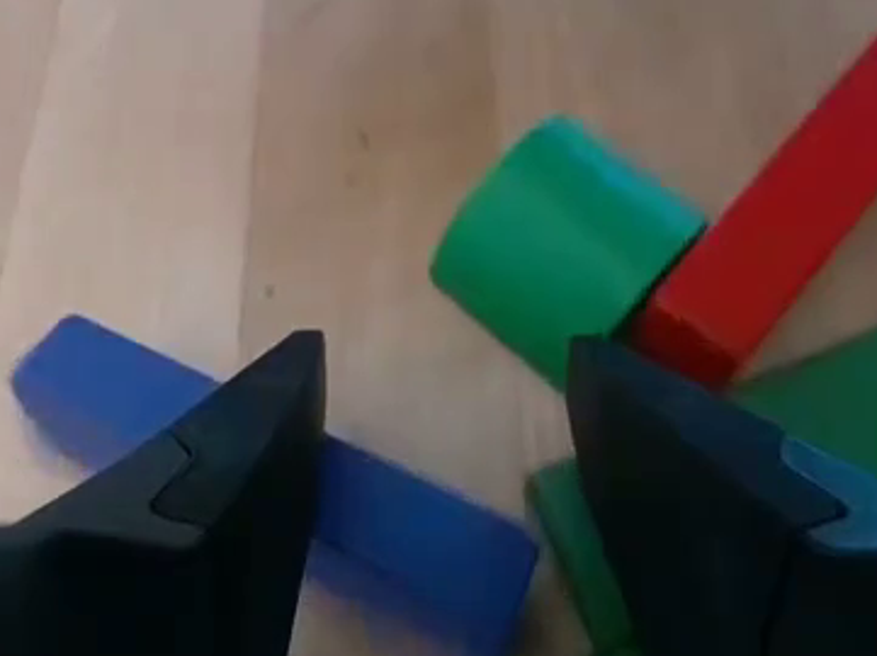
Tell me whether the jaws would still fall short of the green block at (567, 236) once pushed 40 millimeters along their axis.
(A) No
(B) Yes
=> (A) No
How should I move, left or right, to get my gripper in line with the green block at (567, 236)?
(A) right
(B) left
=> (A) right
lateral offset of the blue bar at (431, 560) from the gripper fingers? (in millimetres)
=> Left 3 millimeters.
